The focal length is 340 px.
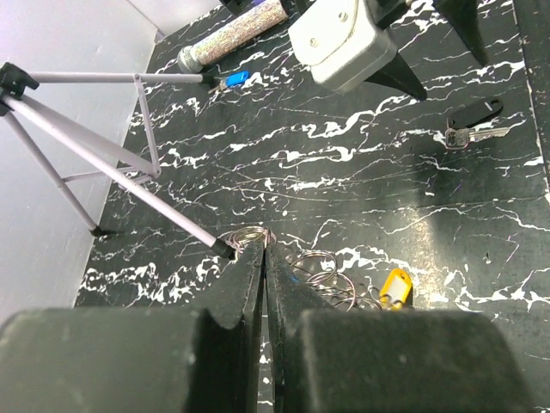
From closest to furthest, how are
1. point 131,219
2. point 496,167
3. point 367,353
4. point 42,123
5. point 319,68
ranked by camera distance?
point 367,353 → point 319,68 → point 496,167 → point 42,123 → point 131,219

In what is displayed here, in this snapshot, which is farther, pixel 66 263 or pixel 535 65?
pixel 66 263

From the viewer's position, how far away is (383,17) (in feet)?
0.52

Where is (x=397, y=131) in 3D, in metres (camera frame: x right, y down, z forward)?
(0.143, -0.086, 0.371)

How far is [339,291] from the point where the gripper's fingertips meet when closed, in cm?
21.5

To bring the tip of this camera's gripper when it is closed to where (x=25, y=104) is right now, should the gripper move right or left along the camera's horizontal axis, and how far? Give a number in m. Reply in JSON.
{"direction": "left", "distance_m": 0.274}

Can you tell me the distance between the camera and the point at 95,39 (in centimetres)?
72.0

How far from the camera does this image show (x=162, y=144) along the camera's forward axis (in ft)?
2.11

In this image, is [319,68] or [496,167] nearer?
[319,68]

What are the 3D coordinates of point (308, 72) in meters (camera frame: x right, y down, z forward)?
(0.057, -0.198, 0.487)

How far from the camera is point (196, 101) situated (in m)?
0.63

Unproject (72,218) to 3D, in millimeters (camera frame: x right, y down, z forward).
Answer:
(-376, 19, 641)

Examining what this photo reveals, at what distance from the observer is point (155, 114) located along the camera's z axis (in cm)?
70.4

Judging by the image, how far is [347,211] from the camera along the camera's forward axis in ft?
1.22

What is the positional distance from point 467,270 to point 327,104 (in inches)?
10.38

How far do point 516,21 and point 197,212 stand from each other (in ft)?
1.47

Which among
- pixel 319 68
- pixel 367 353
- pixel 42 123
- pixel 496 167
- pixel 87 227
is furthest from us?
pixel 87 227

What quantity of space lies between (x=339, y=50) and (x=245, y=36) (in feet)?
1.55

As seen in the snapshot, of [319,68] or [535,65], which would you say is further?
[535,65]

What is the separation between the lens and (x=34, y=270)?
581 millimetres

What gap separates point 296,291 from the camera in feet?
0.29

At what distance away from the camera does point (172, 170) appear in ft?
1.94

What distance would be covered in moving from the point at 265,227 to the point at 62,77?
325 millimetres

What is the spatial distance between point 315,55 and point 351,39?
21mm

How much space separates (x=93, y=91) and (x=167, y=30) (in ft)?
0.91

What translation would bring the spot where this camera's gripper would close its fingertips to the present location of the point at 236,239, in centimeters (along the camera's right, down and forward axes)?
(-4.1, 2.2, 30.0)

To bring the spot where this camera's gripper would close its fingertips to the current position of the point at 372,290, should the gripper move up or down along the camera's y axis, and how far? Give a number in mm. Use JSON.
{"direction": "down", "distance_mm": 60}
